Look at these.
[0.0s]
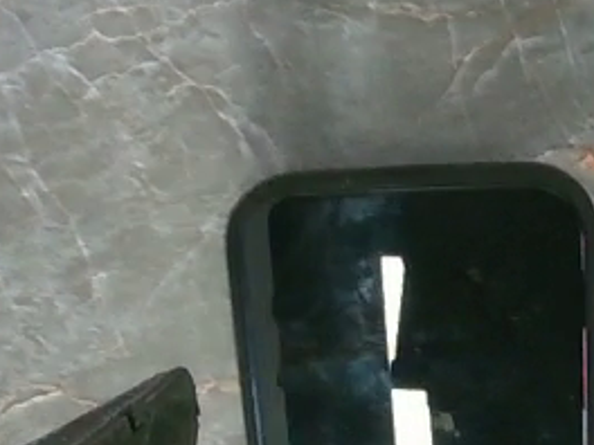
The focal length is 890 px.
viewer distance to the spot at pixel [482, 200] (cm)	17.4
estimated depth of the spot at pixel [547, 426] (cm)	17.9
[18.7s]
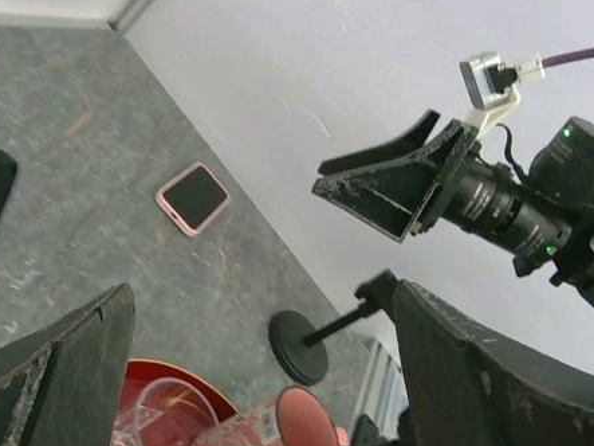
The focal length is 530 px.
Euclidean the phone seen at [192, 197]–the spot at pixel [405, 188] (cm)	40.3
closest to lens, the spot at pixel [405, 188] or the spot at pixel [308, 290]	spot at pixel [405, 188]
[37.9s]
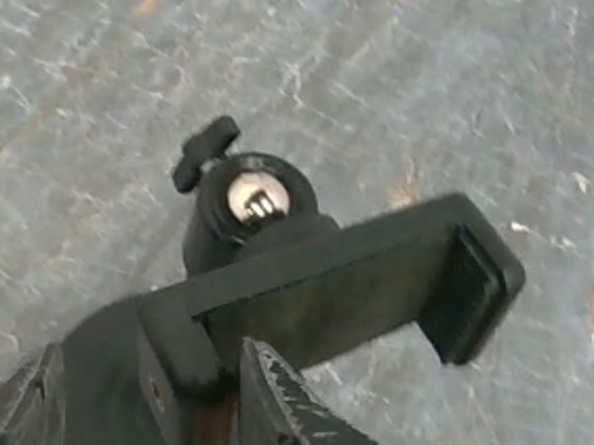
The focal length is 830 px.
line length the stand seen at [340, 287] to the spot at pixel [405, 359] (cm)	21.8
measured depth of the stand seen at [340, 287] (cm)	15.9
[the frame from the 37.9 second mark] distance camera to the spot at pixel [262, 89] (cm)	42.4
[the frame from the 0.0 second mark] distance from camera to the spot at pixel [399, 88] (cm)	18.1
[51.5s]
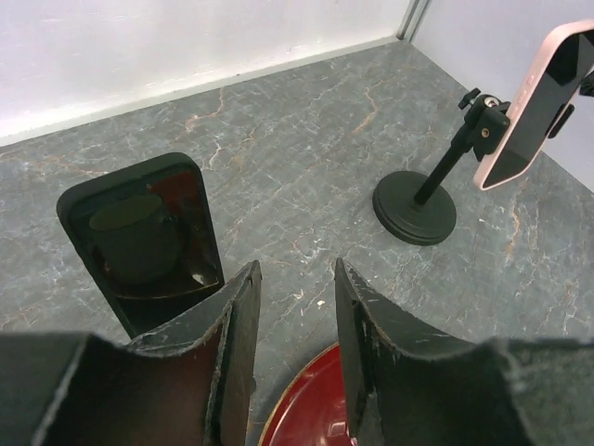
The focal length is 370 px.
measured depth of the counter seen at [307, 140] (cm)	51.8
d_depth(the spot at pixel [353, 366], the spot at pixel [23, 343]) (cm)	6.3
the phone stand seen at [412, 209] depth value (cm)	46.1
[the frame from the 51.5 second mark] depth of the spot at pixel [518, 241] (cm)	48.9
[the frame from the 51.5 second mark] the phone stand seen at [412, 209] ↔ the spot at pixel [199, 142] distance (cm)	29.0
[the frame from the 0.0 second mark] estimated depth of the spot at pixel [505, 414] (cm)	18.0
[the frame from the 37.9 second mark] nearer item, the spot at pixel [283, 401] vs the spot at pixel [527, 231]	spot at pixel [283, 401]
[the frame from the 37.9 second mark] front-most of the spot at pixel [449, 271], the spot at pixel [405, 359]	spot at pixel [449, 271]
